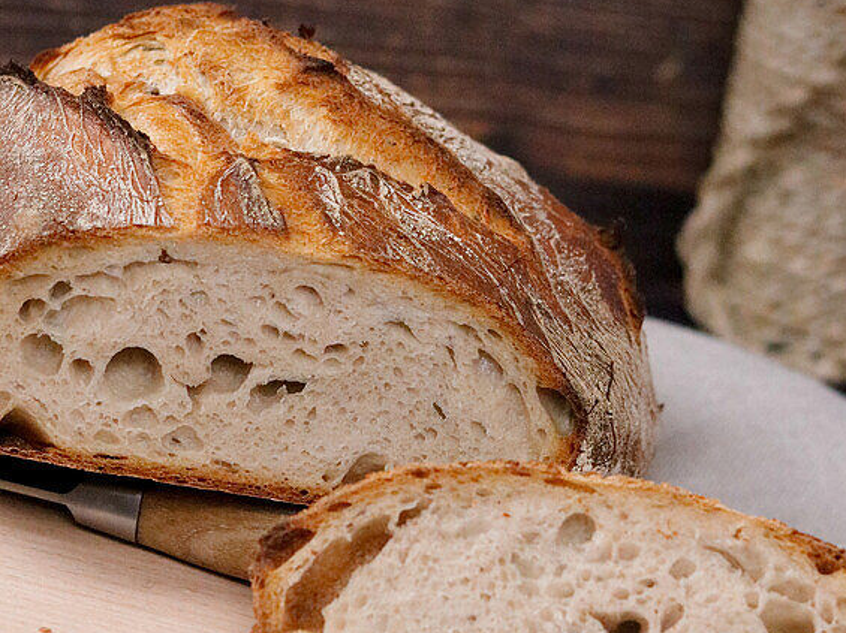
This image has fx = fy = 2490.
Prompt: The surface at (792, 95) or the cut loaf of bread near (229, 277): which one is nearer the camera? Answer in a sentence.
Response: Of the surface at (792, 95) and the cut loaf of bread near (229, 277), the shallower in depth is the cut loaf of bread near (229, 277).

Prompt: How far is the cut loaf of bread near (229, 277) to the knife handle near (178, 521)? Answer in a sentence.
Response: distance from the cut loaf of bread near (229, 277) to the knife handle near (178, 521) is roughly 73 mm

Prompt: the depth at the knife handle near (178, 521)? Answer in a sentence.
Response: The camera depth at the knife handle near (178, 521) is 671 mm.

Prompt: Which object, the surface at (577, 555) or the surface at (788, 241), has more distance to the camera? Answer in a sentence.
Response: Of the two, the surface at (577, 555) and the surface at (788, 241), the farther is the surface at (788, 241).

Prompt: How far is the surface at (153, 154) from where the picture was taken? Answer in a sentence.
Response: The surface at (153, 154) is at a depth of 652 mm.

